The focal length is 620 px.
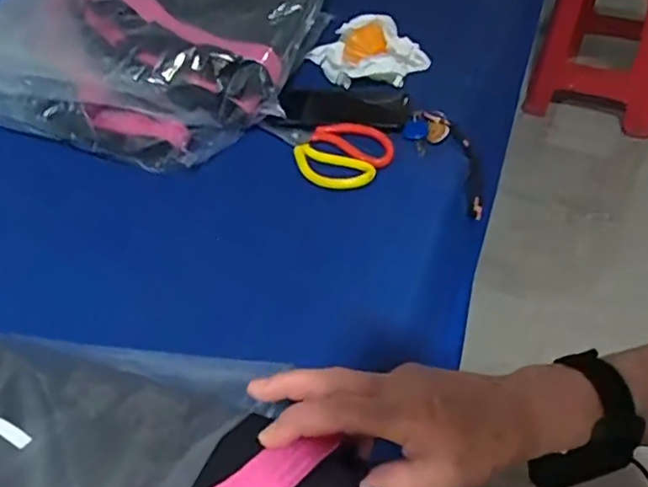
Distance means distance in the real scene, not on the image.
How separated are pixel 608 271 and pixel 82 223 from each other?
1.357 m

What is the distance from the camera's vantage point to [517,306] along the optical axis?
1.425m

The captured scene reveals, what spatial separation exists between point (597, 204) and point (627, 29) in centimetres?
66.6

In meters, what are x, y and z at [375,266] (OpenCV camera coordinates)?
(0.075, 0.033, 0.890)

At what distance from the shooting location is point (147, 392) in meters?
0.432

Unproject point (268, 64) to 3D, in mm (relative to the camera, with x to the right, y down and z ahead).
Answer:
(-66, -216, 749)

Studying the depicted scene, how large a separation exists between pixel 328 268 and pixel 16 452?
0.559 m

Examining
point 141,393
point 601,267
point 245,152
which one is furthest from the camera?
point 601,267

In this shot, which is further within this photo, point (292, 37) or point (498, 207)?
point (498, 207)

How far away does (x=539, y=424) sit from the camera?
1.222ft

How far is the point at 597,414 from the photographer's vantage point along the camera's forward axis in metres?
0.383

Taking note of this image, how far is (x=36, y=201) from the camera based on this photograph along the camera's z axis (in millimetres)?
924

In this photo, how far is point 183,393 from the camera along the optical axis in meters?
0.429

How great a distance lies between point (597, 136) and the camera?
176.9 centimetres

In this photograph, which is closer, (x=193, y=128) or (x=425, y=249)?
(x=193, y=128)

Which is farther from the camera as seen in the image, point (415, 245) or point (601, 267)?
point (601, 267)

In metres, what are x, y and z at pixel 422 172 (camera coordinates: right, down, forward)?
(0.119, -0.086, 0.747)

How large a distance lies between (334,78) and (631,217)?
1.204m

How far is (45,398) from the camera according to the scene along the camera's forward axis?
42.2 cm

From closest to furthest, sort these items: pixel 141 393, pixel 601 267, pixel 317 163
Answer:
pixel 141 393
pixel 317 163
pixel 601 267

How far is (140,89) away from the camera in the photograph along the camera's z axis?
28.39 inches

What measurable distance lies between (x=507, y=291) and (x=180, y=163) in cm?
95.7

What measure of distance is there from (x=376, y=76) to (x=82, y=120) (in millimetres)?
370
